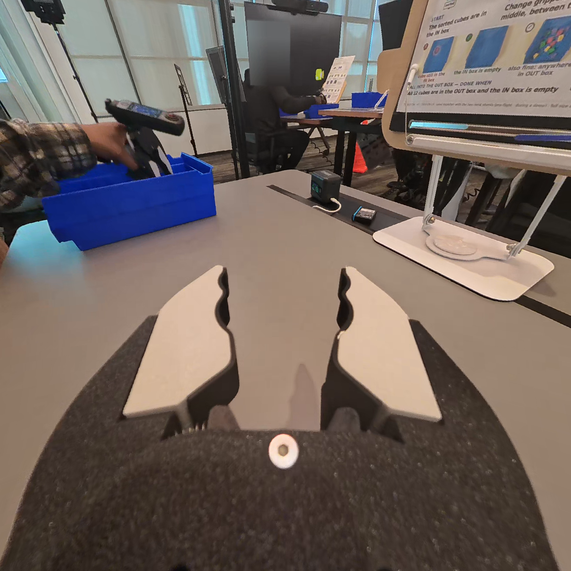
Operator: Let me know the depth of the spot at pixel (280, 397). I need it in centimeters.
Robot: 21.8 centimeters.
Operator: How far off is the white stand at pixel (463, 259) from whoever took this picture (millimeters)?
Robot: 367 millimeters.
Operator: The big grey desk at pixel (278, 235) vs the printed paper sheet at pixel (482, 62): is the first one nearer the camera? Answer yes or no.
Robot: No.
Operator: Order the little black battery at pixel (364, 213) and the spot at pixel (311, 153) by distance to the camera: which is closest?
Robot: The little black battery at pixel (364, 213).
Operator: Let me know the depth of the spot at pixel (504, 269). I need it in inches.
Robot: 13.8 inches.
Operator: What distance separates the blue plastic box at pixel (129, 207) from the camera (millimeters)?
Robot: 438 millimeters.
